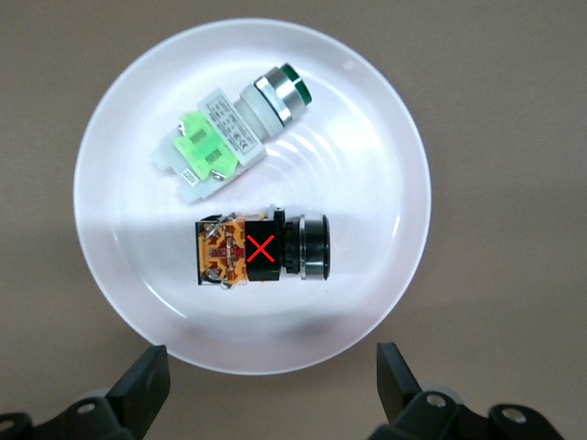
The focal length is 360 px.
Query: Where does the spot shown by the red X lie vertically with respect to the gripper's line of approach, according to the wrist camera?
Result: Up by 0.045m
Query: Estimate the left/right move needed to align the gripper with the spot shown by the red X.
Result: Left by 0.007m
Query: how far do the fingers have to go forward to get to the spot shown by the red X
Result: 0.017m
